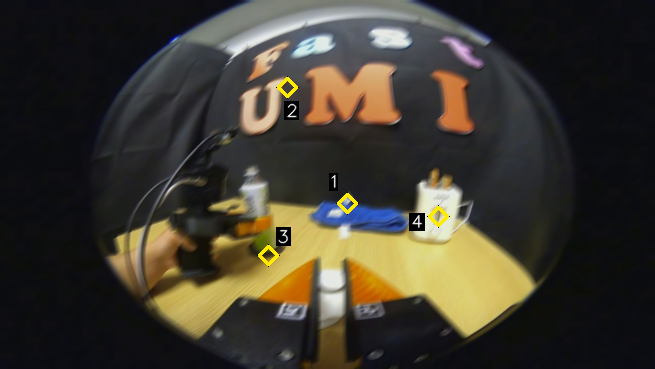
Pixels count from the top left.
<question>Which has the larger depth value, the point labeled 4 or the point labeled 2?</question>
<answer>the point labeled 2</answer>
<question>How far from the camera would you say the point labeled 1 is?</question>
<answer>64.8 centimetres</answer>
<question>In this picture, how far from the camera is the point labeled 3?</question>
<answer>31.9 centimetres</answer>
